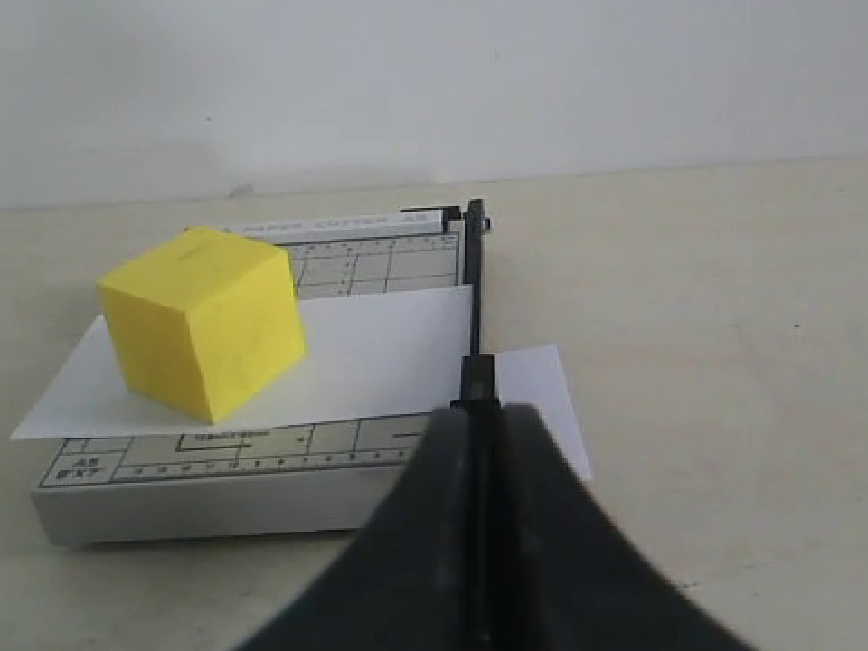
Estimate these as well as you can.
Suppose the arm on whichever side of the frame is closer handles the yellow cube at pixel (203, 319). Is that the left-side arm?
=> yes
Is the claim 'the yellow cube at pixel (203, 319) is not on the right side of the photo' correct?
=> yes
